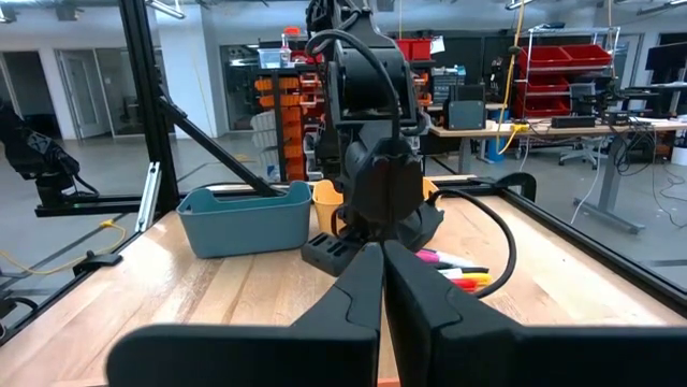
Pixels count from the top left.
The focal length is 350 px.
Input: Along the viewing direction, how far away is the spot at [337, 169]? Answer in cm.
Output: 72.9 cm.
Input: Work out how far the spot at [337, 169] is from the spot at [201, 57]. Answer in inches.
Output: 198.2 in.
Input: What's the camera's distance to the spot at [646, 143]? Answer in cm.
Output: 269.9 cm.
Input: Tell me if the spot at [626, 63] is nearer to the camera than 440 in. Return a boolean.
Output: True
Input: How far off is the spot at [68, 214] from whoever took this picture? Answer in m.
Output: 0.787 m.
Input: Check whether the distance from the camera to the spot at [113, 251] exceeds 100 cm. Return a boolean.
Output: False
